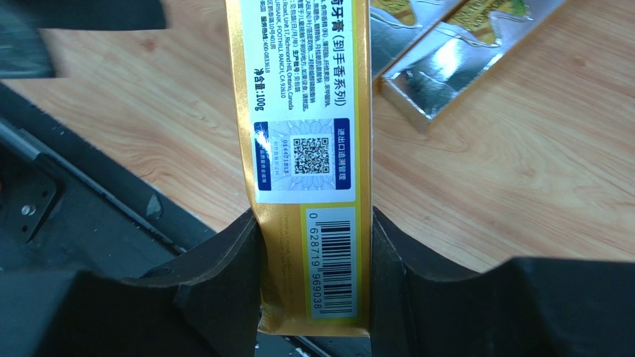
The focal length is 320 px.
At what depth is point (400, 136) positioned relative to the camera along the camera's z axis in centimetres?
25.7

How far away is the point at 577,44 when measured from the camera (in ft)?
0.78

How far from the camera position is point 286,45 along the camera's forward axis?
0.10m

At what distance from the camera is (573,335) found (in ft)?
0.10

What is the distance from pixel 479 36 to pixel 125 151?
1.045 ft

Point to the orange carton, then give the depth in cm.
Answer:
(305,111), 10.5 cm

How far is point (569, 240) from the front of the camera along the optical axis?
226 mm

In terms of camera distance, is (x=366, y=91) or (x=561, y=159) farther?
(x=561, y=159)

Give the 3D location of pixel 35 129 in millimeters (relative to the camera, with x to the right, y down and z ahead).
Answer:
(-297, -51, 339)

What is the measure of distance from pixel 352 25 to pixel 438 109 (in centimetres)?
13.4

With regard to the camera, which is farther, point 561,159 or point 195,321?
point 561,159

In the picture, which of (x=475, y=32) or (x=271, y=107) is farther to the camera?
(x=475, y=32)

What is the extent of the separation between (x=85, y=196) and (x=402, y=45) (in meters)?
0.32

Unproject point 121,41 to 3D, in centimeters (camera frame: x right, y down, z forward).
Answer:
(-19.6, -13.9, 32.4)

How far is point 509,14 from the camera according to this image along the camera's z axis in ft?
0.69

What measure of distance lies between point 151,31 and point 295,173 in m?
0.30

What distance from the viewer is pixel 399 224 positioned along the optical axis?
0.25 m

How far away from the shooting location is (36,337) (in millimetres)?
31
